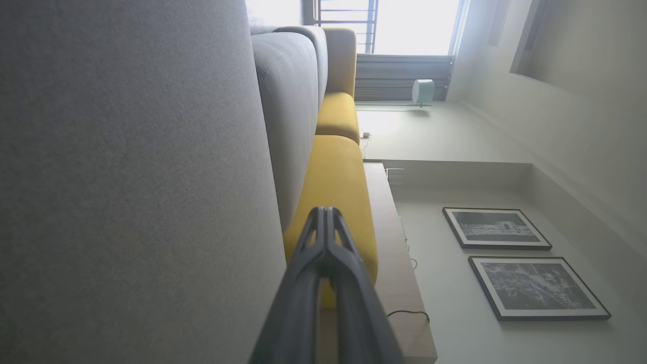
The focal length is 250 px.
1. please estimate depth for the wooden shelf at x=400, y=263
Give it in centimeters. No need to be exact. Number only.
119
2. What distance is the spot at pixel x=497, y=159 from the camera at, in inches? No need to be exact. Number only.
80
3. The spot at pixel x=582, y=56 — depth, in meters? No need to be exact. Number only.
1.77
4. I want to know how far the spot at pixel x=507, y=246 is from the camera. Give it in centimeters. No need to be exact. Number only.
157
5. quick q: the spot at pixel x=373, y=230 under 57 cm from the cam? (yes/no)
No
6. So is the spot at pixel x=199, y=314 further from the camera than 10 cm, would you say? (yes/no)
Yes
